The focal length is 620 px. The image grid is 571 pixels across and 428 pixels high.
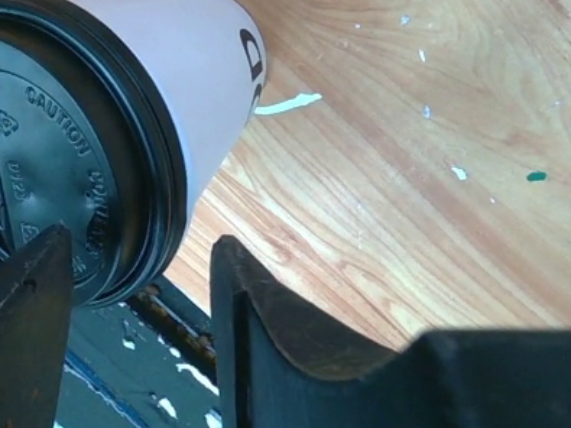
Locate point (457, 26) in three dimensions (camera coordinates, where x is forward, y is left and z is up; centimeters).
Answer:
(22.3, -5.8, 6.5)

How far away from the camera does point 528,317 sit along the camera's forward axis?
0.27m

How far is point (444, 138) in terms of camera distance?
24.3 cm

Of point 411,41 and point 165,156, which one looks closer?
point 165,156

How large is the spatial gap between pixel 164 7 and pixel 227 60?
0.03 meters

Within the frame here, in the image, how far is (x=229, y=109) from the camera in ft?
0.61

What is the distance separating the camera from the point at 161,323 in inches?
13.06

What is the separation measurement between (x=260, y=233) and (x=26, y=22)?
16.7 cm

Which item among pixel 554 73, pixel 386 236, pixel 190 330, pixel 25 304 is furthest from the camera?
pixel 190 330

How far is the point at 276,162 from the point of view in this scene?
26.5cm

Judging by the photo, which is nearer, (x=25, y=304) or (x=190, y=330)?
(x=25, y=304)

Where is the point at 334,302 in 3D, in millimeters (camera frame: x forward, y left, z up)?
(290, -20, -39)

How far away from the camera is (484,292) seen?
26.8cm

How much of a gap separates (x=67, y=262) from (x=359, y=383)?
103 millimetres

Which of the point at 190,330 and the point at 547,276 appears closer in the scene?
the point at 547,276

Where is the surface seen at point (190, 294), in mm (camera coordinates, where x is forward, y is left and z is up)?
(312, 48, -40)

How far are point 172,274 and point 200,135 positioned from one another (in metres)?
0.16

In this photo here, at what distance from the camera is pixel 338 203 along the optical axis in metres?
0.27

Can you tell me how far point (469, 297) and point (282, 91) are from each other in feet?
0.37

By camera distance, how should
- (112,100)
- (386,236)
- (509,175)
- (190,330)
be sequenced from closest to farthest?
(112,100)
(509,175)
(386,236)
(190,330)

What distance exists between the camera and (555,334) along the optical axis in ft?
0.13

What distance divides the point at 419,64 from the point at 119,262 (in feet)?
0.46

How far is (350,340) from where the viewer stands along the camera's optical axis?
0.09m
